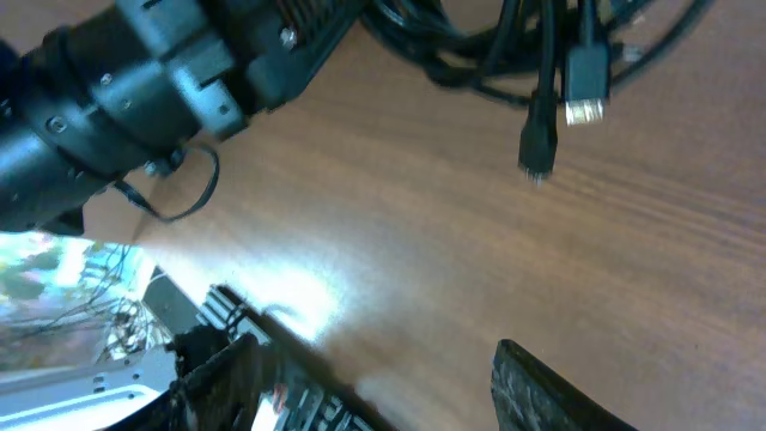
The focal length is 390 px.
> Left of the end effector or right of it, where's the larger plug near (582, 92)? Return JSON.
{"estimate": "right"}
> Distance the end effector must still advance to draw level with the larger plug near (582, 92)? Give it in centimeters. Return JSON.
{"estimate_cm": 8.5}
